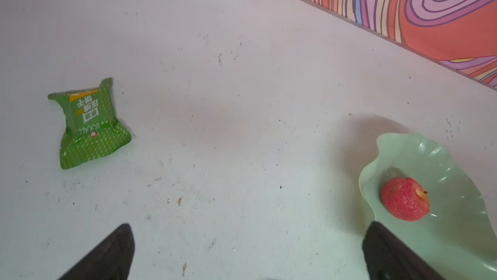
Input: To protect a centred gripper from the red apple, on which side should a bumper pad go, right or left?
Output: right
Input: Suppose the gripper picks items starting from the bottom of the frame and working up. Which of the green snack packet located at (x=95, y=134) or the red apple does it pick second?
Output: the green snack packet
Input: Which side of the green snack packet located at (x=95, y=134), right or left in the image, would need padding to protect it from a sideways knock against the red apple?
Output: right
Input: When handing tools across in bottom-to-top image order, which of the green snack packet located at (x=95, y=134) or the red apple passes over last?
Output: the green snack packet
